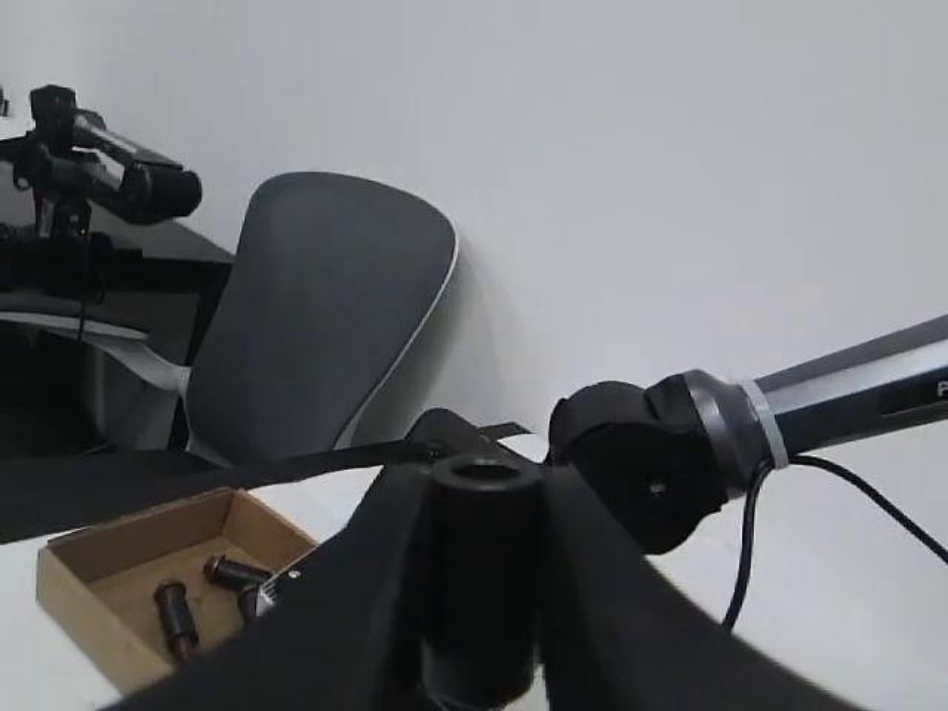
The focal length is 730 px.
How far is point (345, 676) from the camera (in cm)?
6.3
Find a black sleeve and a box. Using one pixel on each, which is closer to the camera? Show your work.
Black sleeve: pixel (476, 541), depth ≈ 10.7 cm
Box: pixel (91, 569), depth ≈ 48.4 cm
Depths: 10.7 < 48.4
Closer to the camera: black sleeve
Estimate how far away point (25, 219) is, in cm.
126.5
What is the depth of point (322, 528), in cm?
62.1
